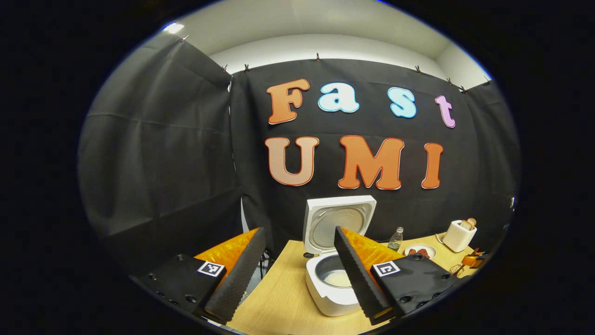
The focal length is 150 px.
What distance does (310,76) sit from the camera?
782 mm

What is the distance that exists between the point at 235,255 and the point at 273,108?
91.8 cm

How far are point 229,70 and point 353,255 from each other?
4.893ft

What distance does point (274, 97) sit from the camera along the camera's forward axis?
0.85m

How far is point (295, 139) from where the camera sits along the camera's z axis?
82.9 cm

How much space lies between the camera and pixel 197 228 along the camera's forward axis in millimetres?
526

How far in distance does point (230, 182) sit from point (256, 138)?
0.36 m

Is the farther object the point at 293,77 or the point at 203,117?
the point at 293,77

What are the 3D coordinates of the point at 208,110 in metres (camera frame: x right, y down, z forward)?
(-0.530, -0.391, 0.712)

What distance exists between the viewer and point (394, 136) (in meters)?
0.67

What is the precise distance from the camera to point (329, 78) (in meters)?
0.75

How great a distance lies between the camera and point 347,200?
0.40 meters

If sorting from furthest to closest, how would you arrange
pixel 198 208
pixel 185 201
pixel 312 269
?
pixel 198 208, pixel 185 201, pixel 312 269

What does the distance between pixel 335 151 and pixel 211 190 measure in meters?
0.70

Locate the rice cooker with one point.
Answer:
(332, 291)

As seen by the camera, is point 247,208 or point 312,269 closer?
point 312,269

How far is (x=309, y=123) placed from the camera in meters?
0.80

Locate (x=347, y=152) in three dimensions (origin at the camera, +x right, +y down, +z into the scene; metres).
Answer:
(0.260, -0.092, 0.749)
